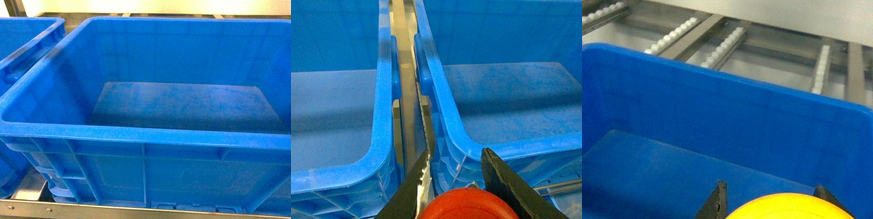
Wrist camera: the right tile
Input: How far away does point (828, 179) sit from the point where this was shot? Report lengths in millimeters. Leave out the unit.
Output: 432
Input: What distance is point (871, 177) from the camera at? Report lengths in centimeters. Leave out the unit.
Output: 29.4
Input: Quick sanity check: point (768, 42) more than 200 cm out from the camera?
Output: No
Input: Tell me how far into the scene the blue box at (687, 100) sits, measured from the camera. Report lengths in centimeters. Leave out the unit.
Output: 44.3
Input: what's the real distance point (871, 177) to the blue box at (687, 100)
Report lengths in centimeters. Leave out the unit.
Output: 26.6
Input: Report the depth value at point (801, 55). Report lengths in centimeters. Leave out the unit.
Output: 96.6
